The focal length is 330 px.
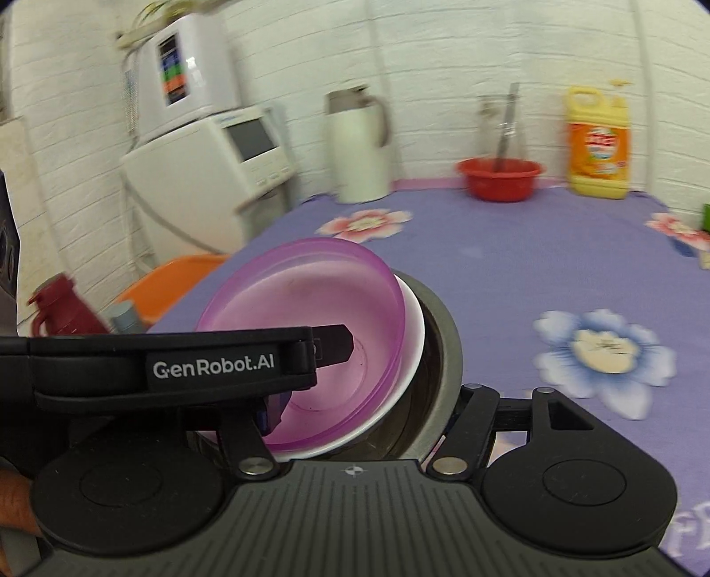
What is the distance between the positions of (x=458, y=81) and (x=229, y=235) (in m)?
0.642

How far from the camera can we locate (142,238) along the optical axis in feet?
2.922

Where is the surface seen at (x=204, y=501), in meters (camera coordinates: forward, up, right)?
(0.043, -0.035, -0.025)

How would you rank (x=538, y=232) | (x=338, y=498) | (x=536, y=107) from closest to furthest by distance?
(x=338, y=498), (x=538, y=232), (x=536, y=107)

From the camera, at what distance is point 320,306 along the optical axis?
155mm

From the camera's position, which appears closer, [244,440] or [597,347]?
[244,440]

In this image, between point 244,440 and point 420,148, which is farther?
point 420,148

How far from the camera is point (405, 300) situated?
0.418 ft

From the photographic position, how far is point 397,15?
558 millimetres

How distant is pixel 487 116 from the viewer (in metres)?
0.514

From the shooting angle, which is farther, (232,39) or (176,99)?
(232,39)

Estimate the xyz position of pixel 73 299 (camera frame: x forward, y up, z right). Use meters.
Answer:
(0.387, -0.017, -0.453)

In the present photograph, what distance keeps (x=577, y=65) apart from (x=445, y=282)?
63.6 cm

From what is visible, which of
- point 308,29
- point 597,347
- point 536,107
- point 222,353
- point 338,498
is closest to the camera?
point 338,498

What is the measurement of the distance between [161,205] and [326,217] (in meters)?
0.482

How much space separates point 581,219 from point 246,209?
0.701m

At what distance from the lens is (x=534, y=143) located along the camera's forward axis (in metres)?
0.624

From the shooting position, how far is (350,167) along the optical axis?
669 millimetres

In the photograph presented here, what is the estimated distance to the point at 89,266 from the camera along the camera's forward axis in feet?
2.410

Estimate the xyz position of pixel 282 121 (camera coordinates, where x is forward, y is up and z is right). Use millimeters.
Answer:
(785, 444, -196)

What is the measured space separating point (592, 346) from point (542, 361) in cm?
5.5

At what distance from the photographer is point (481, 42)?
1.769 feet

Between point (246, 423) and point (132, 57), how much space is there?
97.2 cm
